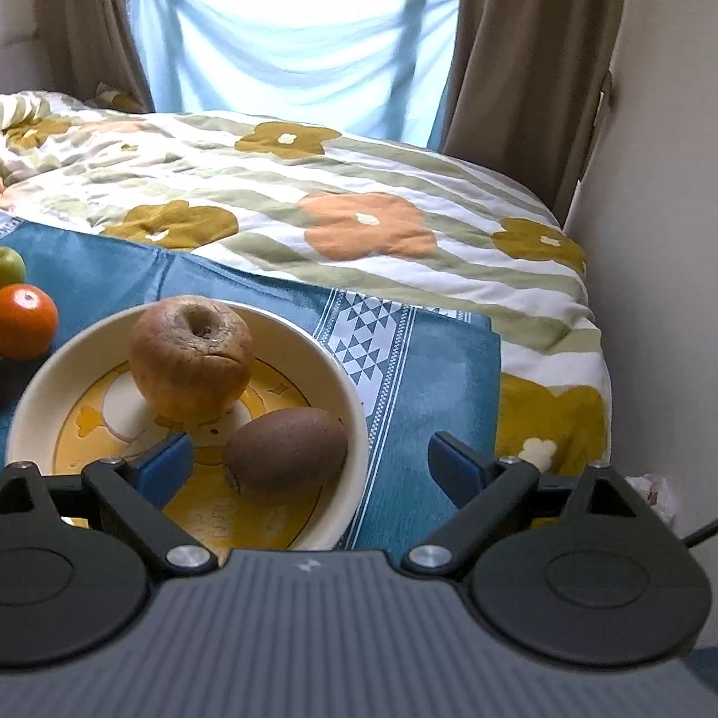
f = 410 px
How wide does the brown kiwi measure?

63 millimetres

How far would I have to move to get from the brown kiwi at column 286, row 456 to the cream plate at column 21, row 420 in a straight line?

153 millimetres

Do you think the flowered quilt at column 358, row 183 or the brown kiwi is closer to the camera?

The brown kiwi

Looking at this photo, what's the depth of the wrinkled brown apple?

197 millimetres

